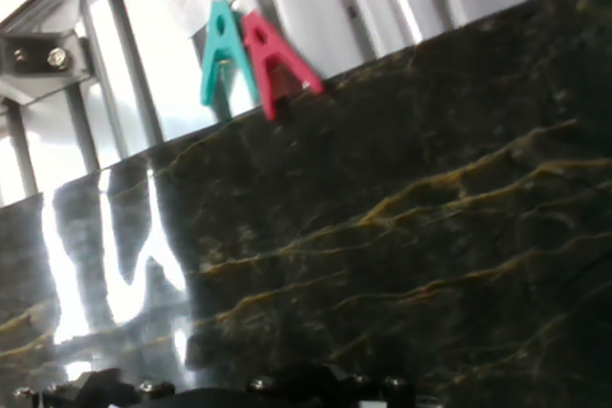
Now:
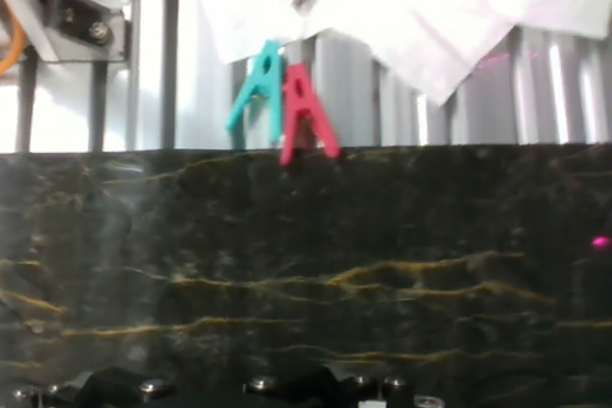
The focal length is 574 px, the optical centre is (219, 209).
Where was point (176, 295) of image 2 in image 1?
[210, 284]
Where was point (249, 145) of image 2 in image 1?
[234, 112]
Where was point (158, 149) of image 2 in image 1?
[147, 149]
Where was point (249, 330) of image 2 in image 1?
[290, 298]
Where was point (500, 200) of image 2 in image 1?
[529, 68]
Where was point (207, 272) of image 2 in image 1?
[232, 252]
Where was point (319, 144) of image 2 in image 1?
[304, 84]
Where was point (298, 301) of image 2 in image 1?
[333, 253]
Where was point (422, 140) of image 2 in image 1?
[417, 38]
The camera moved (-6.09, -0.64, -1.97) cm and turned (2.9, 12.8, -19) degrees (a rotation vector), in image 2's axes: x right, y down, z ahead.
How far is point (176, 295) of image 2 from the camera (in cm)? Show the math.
Match in image 1: (210, 284)
Lens distortion: small
With the camera's turn undone = (210, 284) rotated by (-2.9, -12.8, 19) degrees = (51, 287)
Disparity in x = 51 − 176 = -125 px
Pixels from centre = 51 − 219 = -168 px
Depth = (focal length × move right − pixels from centre × move ahead) / disparity = (574 × (-6.09) − (-168) × (-1.97)) / (-125) = (-3495.66 − 330.96) / (-125) = -3826.62 / (-125) = 30.6 cm
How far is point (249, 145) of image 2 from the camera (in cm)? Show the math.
Match in image 1: (234, 112)
Lens distortion: small
With the camera's turn undone = (234, 112) rotated by (-2.9, -12.8, 19) degrees = (134, 129)
Disparity in x = 134 − 249 = -115 px
Pixels from centre = 134 − 219 = -85 px
Depth = (focal length × move right − pixels from centre × move ahead) / disparity = (574 × (-6.09) − (-85) × (-1.97)) / (-115) = (-3495.66 − 167.45) / (-115) = -3663.11 / (-115) = 31.9 cm
